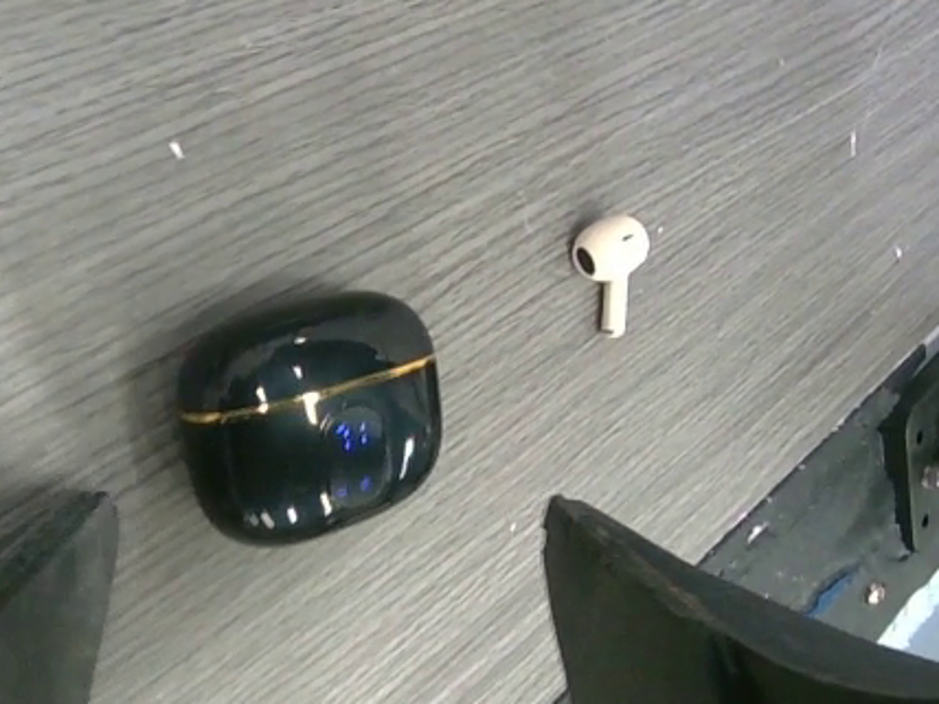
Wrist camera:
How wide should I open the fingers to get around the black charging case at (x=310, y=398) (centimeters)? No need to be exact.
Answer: approx. 5 cm
